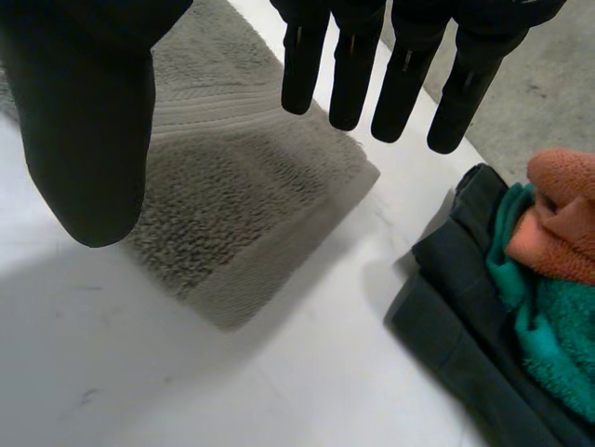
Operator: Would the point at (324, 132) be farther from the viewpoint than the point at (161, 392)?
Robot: Yep.
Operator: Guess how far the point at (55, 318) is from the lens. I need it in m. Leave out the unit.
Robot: 0.112
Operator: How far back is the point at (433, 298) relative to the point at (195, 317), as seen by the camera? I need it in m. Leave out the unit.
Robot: 0.059
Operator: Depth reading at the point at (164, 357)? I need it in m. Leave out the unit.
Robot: 0.125
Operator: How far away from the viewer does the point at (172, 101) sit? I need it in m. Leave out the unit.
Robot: 0.199
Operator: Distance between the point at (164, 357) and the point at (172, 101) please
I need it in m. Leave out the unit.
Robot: 0.136
